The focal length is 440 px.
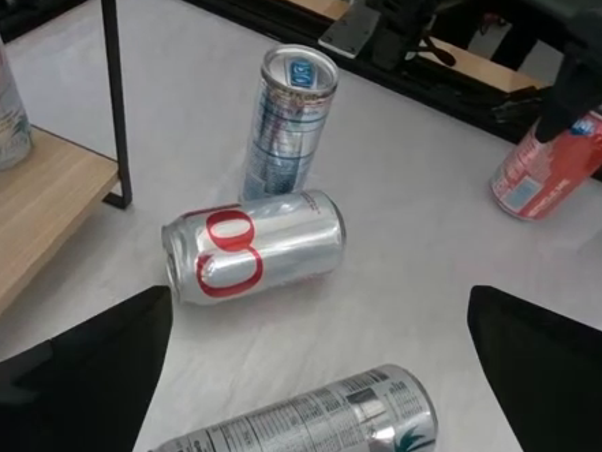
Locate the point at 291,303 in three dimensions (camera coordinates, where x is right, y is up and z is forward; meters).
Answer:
(-0.008, -0.060, 0.339)

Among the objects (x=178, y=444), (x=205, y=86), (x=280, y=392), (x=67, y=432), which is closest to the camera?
(x=67, y=432)

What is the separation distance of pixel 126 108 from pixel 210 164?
0.355ft

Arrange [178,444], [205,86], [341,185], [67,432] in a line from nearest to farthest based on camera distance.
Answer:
[67,432] < [178,444] < [341,185] < [205,86]

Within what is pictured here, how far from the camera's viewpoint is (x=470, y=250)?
415 millimetres

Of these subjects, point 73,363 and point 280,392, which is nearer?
point 73,363

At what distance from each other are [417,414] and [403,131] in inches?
13.06

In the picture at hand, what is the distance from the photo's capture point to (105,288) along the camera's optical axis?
0.311 m

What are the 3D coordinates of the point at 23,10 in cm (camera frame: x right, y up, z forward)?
(-30.0, 23.4, 45.7)

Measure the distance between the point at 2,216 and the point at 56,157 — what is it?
5.9cm

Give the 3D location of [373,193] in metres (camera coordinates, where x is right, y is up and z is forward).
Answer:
(0.069, 0.032, 0.433)

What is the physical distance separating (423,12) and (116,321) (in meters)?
0.498

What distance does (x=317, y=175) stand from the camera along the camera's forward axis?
1.414ft

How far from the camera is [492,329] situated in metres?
0.098

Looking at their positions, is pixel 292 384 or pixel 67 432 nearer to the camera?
pixel 67 432

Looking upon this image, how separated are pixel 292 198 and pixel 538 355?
0.243 metres

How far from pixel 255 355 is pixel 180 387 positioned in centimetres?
5.5

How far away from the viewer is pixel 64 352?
0.067m

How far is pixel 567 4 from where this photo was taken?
0.708 meters

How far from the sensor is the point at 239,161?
41.8cm

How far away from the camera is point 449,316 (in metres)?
0.366

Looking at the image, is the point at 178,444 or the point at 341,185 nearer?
the point at 178,444

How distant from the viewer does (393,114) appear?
0.519 m
